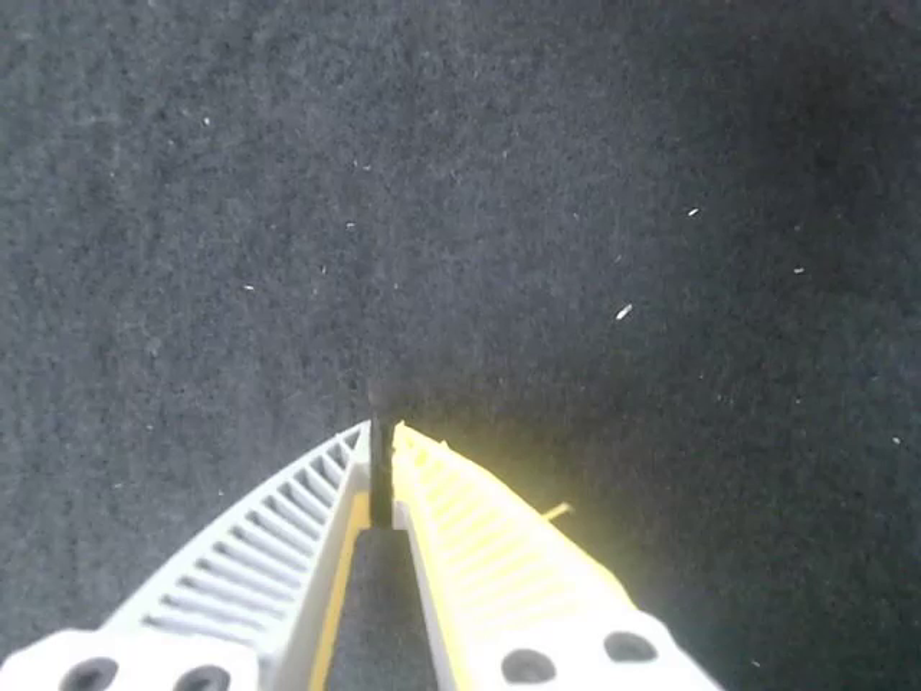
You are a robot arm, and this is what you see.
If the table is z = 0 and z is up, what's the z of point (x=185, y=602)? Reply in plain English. It's 5.6 centimeters up.
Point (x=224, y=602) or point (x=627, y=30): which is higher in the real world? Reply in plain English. It's point (x=224, y=602).
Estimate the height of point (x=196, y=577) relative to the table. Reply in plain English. It's 5.2 centimeters up.
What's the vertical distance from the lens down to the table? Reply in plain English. It's 13.4 centimeters up.
